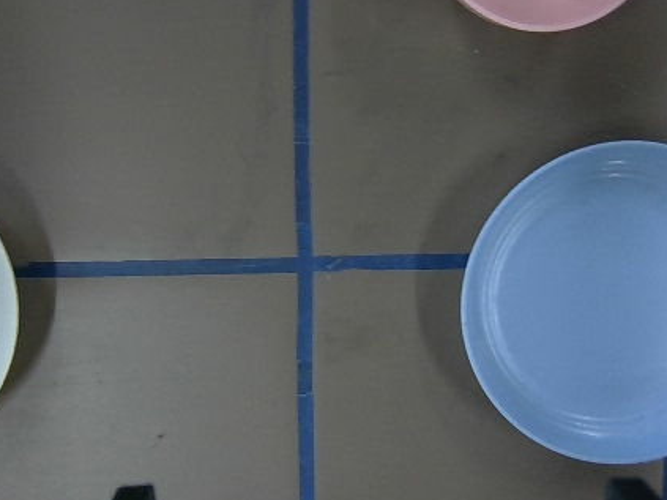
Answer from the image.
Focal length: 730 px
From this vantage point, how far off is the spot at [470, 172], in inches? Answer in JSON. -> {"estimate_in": 18.3}
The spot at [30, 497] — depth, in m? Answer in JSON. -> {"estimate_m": 0.474}
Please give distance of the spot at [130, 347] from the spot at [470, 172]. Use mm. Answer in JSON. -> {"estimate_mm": 243}
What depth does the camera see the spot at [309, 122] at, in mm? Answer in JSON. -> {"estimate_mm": 459}
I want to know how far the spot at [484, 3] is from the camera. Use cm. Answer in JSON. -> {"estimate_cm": 42.5}
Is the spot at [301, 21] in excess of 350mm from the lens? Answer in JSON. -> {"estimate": true}
